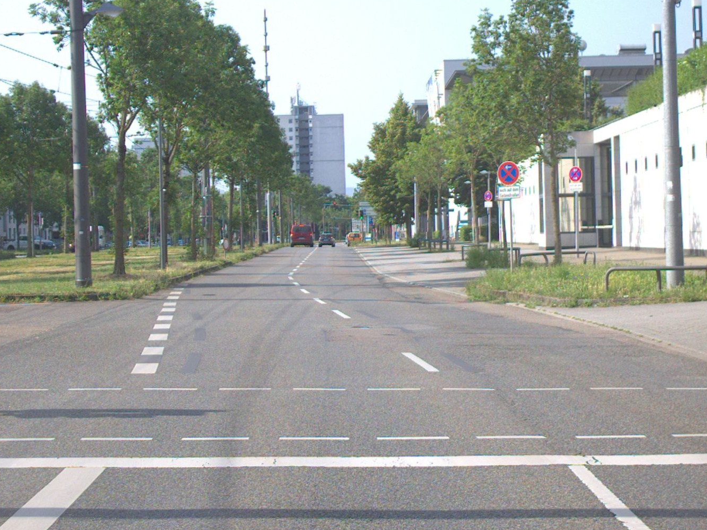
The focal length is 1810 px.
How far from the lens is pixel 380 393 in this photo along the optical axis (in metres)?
17.1

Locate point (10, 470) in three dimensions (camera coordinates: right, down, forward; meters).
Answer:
(-2.18, 1.30, 11.55)

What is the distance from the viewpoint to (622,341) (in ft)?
82.9

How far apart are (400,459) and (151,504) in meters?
2.48

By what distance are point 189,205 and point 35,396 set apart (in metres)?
45.5

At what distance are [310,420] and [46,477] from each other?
3.75 m

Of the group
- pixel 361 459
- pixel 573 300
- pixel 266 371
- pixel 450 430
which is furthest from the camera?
pixel 573 300

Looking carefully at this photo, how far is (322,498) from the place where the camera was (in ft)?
34.0

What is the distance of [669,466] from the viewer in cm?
1171

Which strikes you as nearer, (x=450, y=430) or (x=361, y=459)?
(x=361, y=459)

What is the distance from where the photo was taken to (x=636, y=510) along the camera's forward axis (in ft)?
32.4

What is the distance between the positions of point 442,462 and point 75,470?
2395 mm

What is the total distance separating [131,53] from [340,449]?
1555 inches

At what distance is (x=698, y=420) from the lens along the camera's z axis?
1459 cm

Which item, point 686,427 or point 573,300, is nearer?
point 686,427

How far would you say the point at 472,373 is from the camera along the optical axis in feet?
64.2

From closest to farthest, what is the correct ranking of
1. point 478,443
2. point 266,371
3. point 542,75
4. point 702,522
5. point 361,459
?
point 702,522, point 361,459, point 478,443, point 266,371, point 542,75

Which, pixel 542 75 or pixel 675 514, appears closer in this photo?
pixel 675 514

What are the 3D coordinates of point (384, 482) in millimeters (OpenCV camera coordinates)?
(187, 1313, 11039)

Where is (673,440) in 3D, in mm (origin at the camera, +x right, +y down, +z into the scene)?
(2312, 1260, 13128)

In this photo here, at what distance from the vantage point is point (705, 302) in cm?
3257

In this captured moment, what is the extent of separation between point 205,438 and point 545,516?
409cm

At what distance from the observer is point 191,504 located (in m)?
10.2
